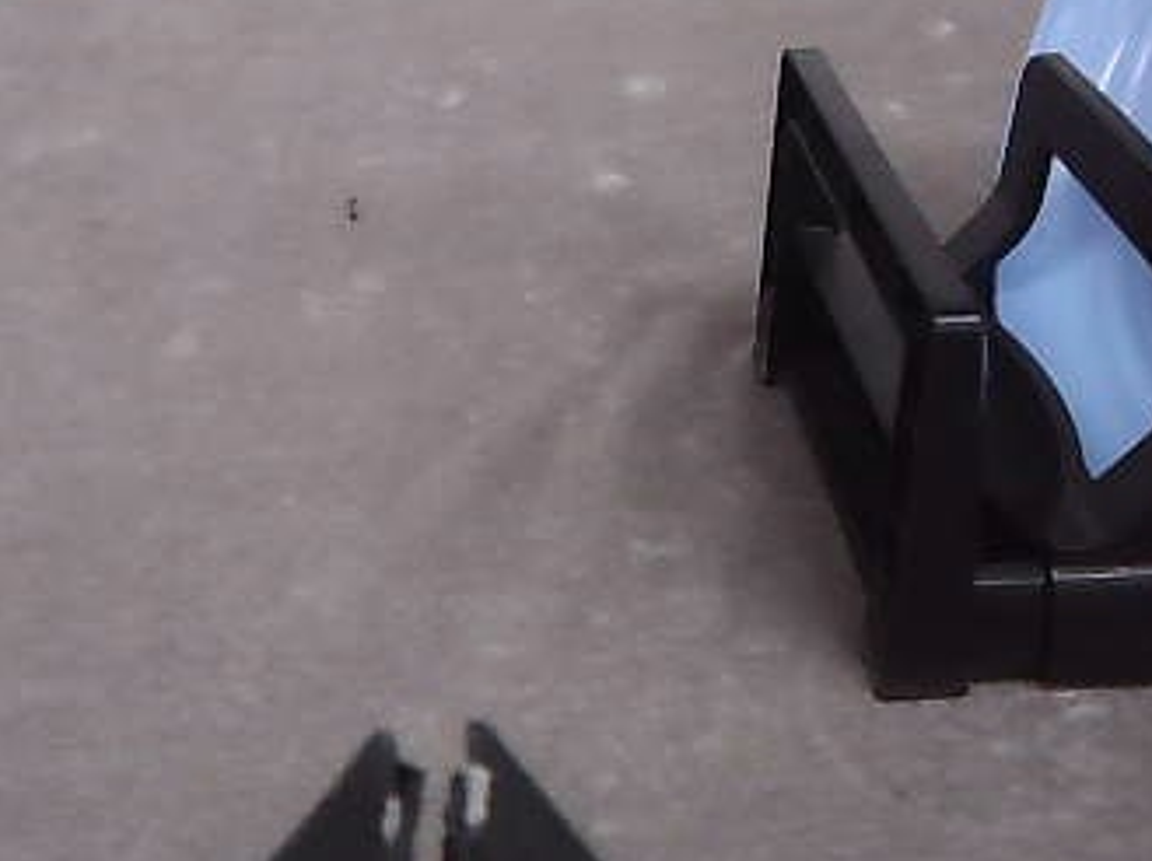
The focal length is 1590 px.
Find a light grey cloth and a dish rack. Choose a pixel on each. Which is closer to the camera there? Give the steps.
Light grey cloth: at (92, 470), depth ≈ 36.4 cm
Dish rack: at (1010, 565), depth ≈ 28.6 cm
Comparison: 28.6 < 36.4
Closer: dish rack
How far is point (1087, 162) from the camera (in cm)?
32.0
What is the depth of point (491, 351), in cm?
40.0
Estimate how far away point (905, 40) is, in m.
0.561
